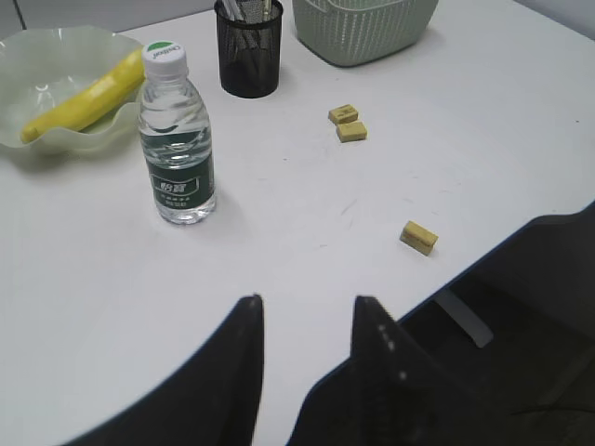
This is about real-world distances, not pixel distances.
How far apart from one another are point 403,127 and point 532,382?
32.09 inches

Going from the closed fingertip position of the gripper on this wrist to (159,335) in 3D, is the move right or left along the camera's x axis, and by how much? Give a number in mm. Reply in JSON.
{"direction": "left", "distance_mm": 112}

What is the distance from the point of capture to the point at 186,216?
1.407 ft

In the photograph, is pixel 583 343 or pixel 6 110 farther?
pixel 583 343

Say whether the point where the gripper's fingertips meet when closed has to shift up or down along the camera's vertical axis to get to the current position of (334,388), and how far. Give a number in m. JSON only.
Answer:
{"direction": "down", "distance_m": 0.113}

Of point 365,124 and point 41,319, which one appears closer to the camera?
point 41,319

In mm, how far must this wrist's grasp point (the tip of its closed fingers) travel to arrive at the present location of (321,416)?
260

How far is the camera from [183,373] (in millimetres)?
81

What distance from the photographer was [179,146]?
1.197 feet

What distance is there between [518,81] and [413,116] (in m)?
0.194

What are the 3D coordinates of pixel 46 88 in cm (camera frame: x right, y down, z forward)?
(-29.9, -13.9, 54.8)

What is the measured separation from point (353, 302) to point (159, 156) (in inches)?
8.10

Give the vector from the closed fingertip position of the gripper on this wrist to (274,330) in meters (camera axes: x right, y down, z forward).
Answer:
(-0.021, 0.071, 0.256)

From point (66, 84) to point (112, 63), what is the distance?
0.201ft

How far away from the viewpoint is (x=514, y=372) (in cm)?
107.3

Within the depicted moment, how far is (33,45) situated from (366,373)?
0.581 metres

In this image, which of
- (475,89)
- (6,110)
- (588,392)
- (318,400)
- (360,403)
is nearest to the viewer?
(360,403)

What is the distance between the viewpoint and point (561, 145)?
568 millimetres

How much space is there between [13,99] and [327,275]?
1.344 ft

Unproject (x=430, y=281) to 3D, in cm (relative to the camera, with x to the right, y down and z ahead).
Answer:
(12.2, 7.0, 42.1)

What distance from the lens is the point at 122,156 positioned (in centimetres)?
49.5

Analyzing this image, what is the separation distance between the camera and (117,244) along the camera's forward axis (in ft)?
1.376

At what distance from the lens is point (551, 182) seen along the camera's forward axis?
20.54 inches

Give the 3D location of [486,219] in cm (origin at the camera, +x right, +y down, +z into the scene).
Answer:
(19.6, 1.5, 47.6)

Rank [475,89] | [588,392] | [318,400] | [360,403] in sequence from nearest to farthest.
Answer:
[360,403], [318,400], [475,89], [588,392]

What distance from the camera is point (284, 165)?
0.505m

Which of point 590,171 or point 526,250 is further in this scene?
point 526,250
